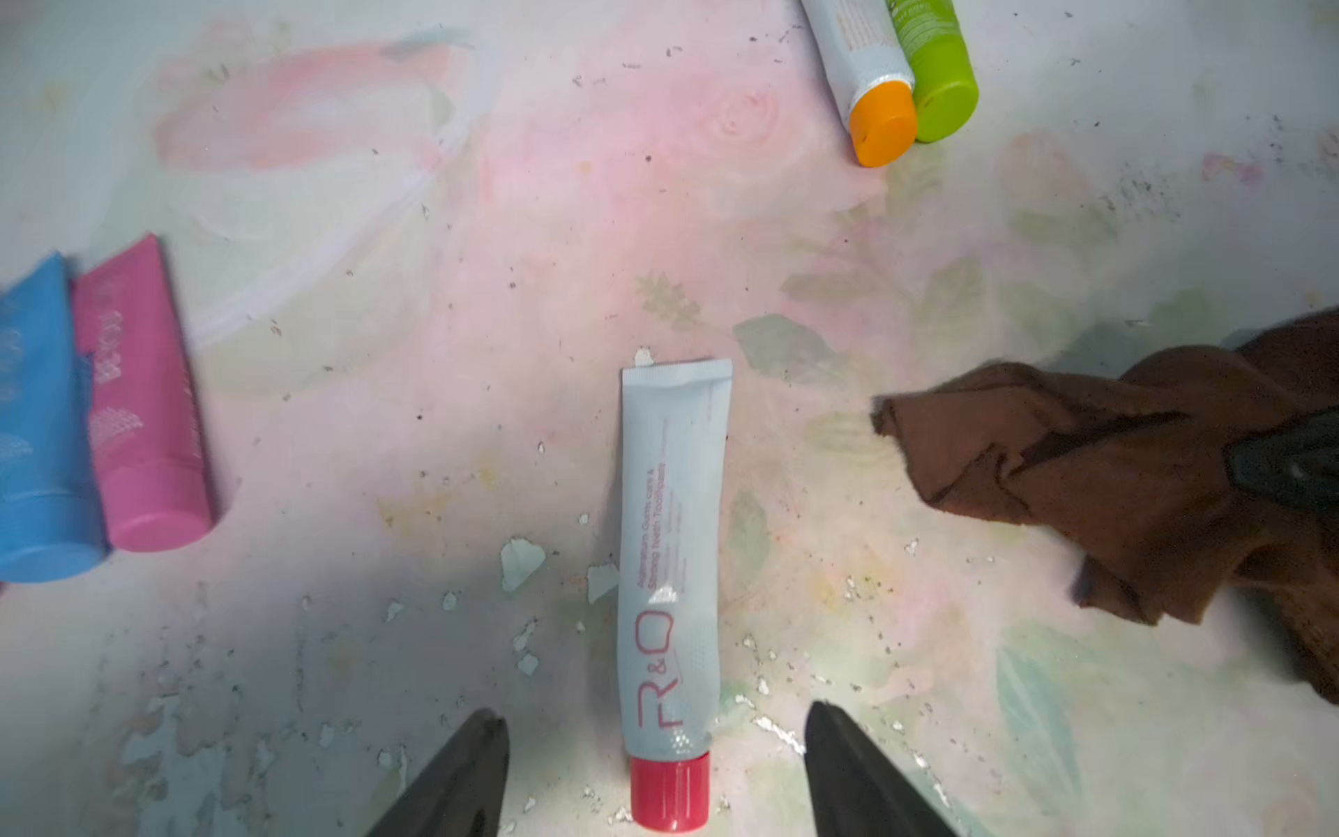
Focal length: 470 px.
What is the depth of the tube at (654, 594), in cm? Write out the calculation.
Physical size ≈ 3.9 cm
Edges: (619, 593), (717, 597)
Apparent size = √((717 − 619)² + (597 − 593)²) = 98 px
Depth = focal length × physical size / apparent size = 470 × 3.9 / 98 = 18.7 cm
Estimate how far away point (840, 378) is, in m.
0.21
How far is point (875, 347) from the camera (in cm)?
21.4
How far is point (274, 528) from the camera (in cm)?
19.8
